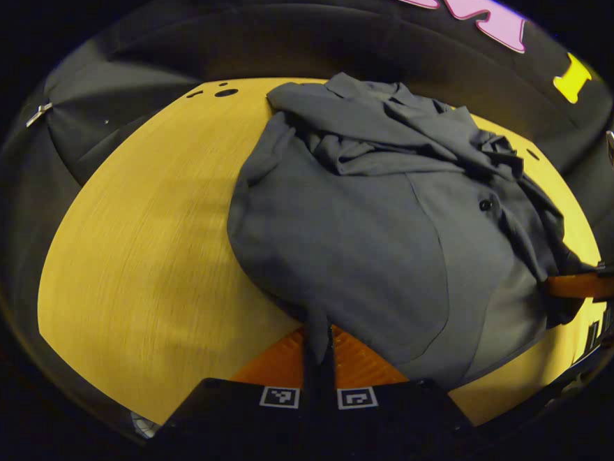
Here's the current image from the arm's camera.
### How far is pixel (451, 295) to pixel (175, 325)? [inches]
8.8 inches

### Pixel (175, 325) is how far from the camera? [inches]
5.4 inches

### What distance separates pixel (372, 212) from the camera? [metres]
0.197 metres

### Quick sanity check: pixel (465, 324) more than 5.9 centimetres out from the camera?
yes

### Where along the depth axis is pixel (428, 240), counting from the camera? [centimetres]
18.0 centimetres

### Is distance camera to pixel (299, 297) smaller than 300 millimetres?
yes

